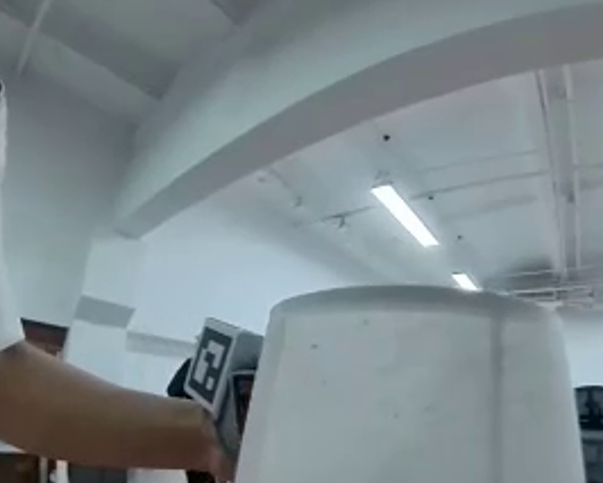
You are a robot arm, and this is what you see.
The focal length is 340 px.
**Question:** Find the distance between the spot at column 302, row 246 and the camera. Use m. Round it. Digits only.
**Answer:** 4.2

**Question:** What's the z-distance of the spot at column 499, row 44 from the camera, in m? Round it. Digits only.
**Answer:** 0.9

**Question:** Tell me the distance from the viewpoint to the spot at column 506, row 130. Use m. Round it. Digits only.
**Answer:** 2.6

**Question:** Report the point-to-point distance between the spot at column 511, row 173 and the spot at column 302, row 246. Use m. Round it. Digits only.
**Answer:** 2.4

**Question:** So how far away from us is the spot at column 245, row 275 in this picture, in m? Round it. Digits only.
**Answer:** 3.6

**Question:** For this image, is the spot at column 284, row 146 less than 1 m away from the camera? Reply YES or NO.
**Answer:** NO

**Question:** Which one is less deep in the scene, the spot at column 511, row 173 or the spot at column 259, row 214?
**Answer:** spot at column 511, row 173

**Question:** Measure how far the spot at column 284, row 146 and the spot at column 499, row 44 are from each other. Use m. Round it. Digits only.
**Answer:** 0.9

